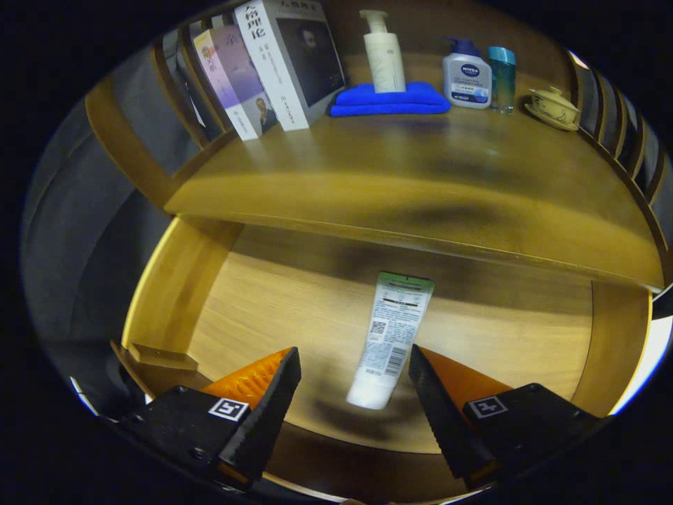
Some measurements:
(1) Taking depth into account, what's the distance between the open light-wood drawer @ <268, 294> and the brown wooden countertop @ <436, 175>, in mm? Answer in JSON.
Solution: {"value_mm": 222}
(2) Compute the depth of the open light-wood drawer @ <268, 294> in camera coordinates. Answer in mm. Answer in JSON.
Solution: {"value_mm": 258}
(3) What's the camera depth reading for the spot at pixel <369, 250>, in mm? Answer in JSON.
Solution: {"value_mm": 252}
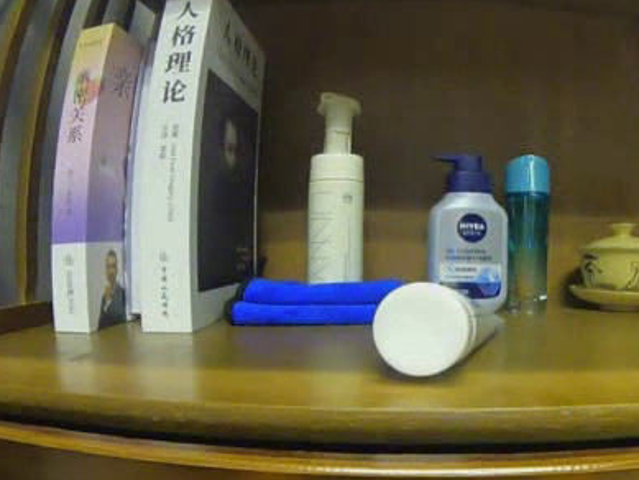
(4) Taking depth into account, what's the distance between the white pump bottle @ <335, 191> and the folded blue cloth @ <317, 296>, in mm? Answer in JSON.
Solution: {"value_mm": 106}
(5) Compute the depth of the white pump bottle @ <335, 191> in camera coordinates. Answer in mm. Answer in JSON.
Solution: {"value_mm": 418}
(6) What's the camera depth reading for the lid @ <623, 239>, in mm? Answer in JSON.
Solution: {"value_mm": 405}
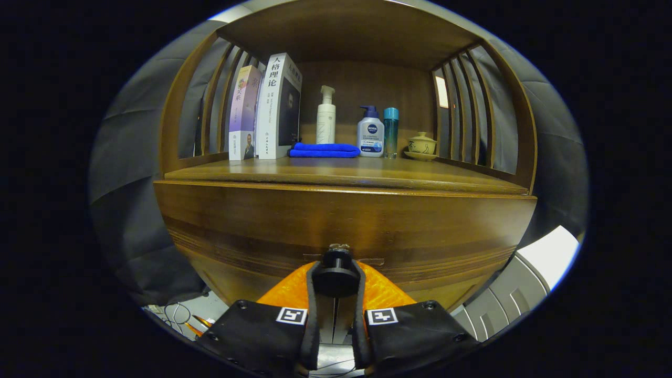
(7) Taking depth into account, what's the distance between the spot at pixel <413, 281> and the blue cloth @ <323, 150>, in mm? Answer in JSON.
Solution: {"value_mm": 292}
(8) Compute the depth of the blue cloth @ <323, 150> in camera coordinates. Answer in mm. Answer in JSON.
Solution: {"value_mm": 323}
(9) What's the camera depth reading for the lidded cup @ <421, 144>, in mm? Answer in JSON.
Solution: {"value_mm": 369}
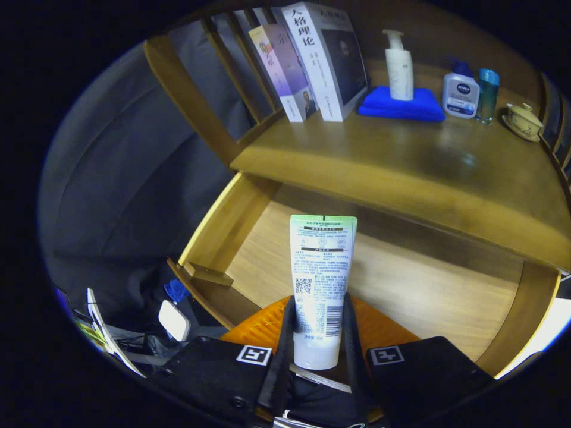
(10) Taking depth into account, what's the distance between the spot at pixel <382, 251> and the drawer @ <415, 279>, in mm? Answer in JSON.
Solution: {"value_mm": 69}
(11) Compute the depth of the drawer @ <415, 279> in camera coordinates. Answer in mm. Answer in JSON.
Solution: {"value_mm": 205}
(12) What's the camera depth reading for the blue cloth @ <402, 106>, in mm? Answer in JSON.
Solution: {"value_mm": 213}
